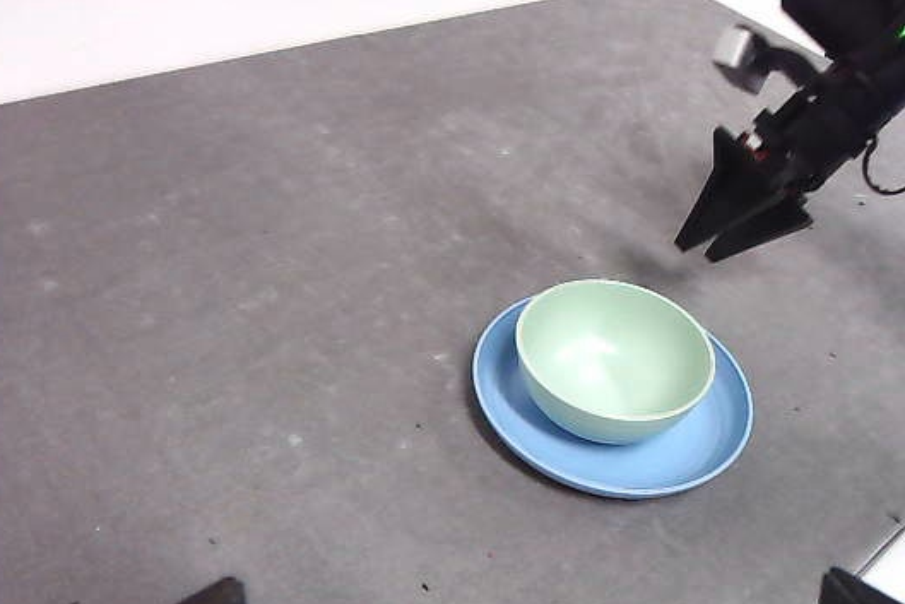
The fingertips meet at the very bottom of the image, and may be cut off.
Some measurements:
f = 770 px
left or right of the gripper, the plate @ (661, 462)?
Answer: right
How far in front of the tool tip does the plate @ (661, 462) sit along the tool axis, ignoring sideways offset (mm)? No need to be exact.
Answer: 372 mm
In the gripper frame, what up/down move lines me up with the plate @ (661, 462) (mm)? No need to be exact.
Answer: down by 147 mm
